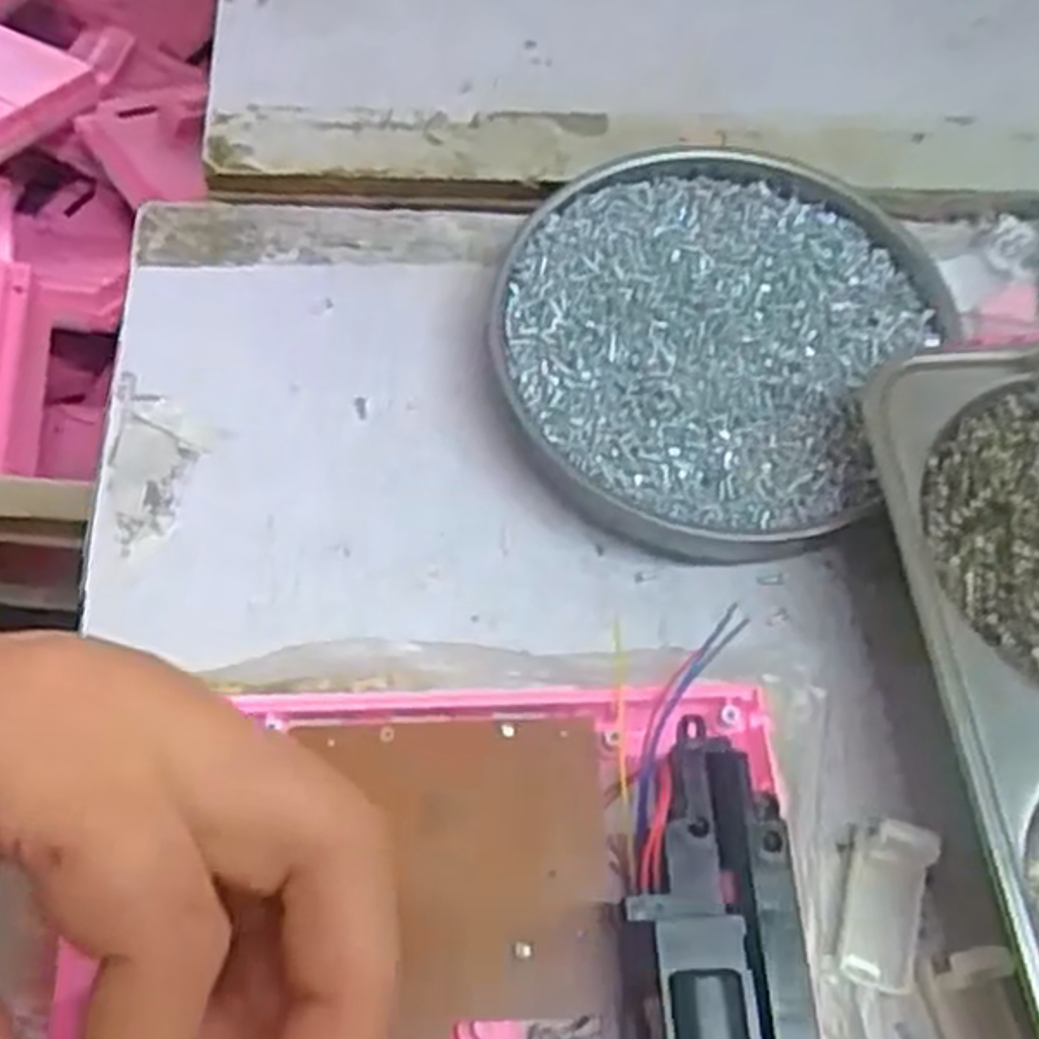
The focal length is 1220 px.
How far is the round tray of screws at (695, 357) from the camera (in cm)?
37.1
